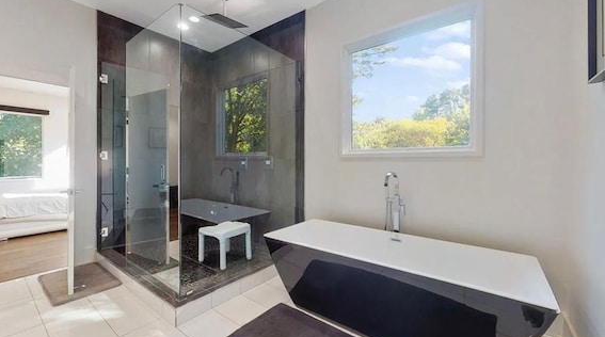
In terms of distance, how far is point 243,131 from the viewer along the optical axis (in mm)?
3599

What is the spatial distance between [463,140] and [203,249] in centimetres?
273

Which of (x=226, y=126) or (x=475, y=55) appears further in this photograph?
(x=226, y=126)

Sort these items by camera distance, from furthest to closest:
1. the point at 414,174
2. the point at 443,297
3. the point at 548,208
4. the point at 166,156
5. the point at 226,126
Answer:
the point at 226,126
the point at 166,156
the point at 414,174
the point at 548,208
the point at 443,297

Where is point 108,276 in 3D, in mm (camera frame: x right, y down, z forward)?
(-2023, 1123, 2747)

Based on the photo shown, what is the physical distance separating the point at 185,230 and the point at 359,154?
77.8 inches

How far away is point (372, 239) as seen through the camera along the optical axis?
2448 millimetres

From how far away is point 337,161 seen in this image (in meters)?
3.02

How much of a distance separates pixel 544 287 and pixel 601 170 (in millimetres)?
669

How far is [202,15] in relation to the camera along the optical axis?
2952mm

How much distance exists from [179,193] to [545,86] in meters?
3.14

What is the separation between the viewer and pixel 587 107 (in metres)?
1.67

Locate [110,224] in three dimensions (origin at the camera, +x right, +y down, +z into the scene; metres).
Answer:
(-2.38, 0.69, 3.26)

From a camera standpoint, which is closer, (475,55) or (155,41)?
(475,55)

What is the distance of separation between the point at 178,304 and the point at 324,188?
1.80 m

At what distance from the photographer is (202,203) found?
3256 mm

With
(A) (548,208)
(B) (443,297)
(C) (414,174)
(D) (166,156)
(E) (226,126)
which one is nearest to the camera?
(B) (443,297)

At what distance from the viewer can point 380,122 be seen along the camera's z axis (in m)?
2.83

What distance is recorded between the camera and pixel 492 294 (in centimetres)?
140

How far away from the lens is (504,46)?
82.4 inches

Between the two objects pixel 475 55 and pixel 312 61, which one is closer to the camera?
pixel 475 55

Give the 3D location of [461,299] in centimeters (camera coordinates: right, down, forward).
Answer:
(83, 68, 148)

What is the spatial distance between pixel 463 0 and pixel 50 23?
3.99 m
